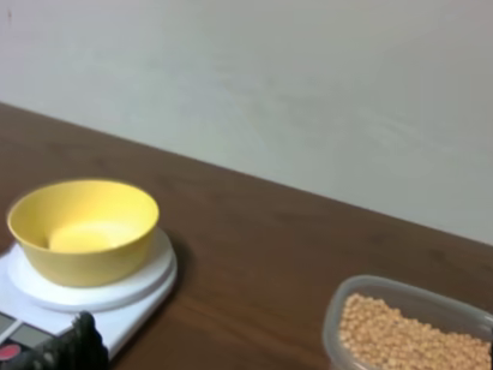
### How far is the pale-yellow bowl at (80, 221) beyond where the jaws currently end, along the gripper axis (centimeters)? Round it. Tell me briefly.
Estimated 27 cm.

### If the gripper moves 9 cm in the direction it points, is it still short of the white scale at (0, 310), or not?
Yes

### Where is the pale-yellow bowl left-right relative to the gripper fingers, and how far (centimeters)? Round it. Tell me briefly.
Something like 21 cm left.

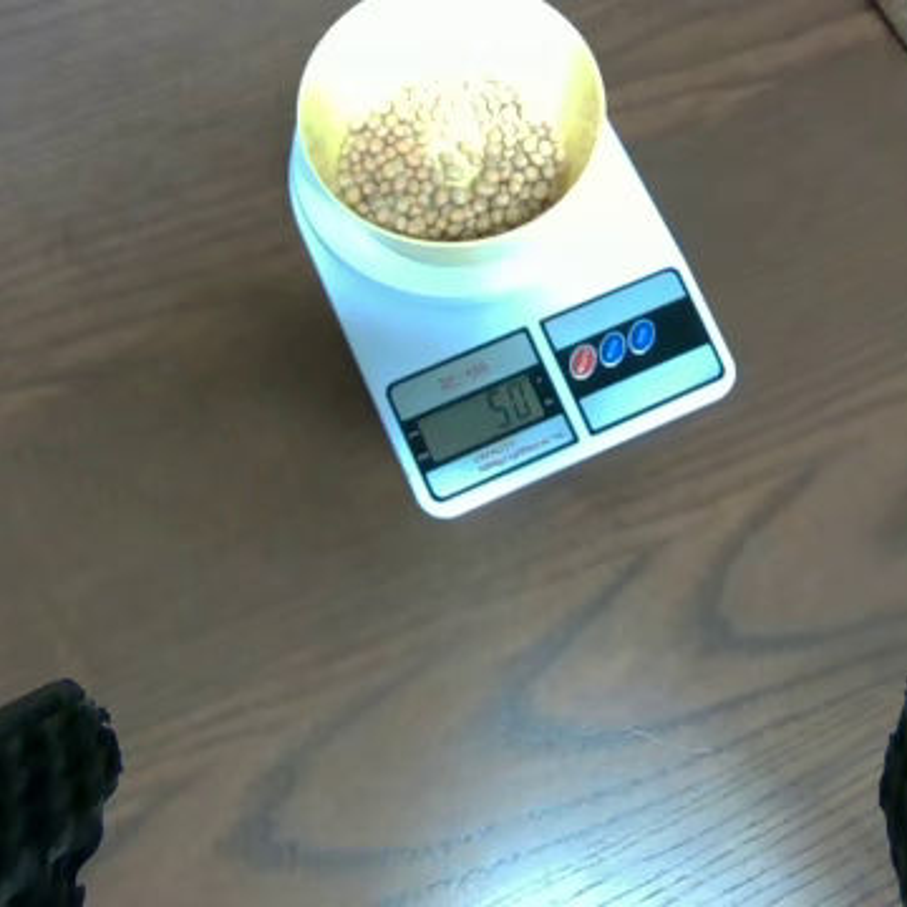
### How far is the bowl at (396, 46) beyond where the jaws currently end, along the gripper axis (centimeters)? Round it. Tell me briefly.
Estimated 31 cm.

### If the gripper moves 20 cm in the direction it points, is it still short of the white scale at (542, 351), or not?
Yes

### Where is the bowl left-right relative to the gripper fingers, and how far (centimeters)? Round it. Tell me briefly.
Something like 5 cm left.

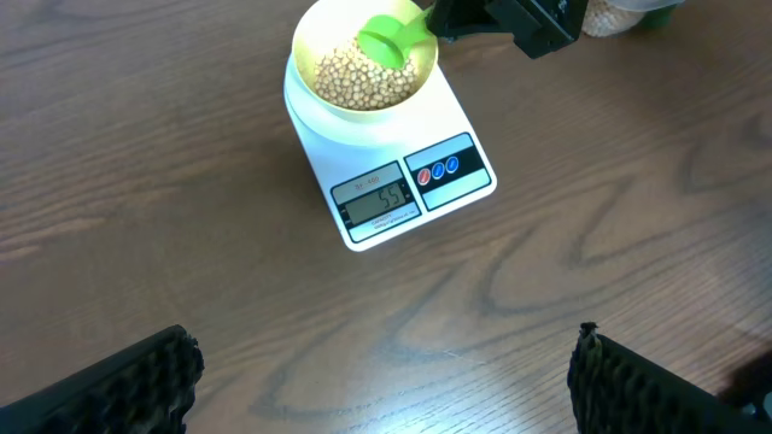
### How far is the bowl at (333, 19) beyond where the jaws currently end, along the gripper axis (centimeters)? Round it. Tell me briefly.
Estimated 31 cm.

### If the gripper moves 60 cm in the direction it points, is it still short of the scoop, or not?
No

### Where is the bowl left-right relative to the gripper fingers, and how far (centimeters)? Round it. Tell me briefly.
Something like 5 cm left.

